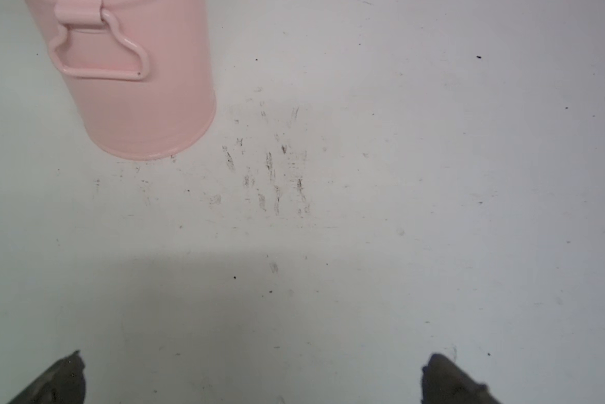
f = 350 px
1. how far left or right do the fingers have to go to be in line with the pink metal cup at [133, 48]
Roughly 5.5 centimetres left.
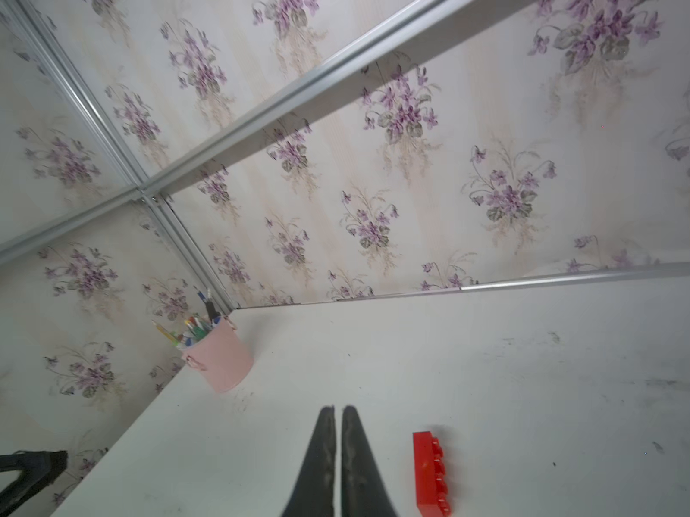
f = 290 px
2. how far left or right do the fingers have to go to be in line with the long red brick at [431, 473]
Roughly 9.5 centimetres right.
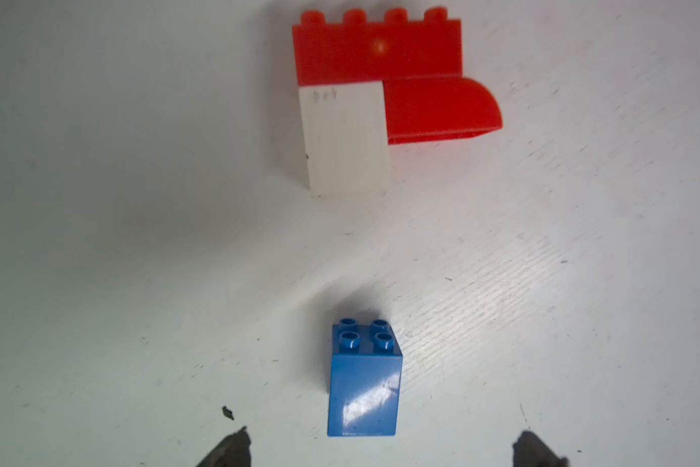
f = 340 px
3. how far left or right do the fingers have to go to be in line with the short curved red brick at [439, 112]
Roughly 2.3 centimetres right.
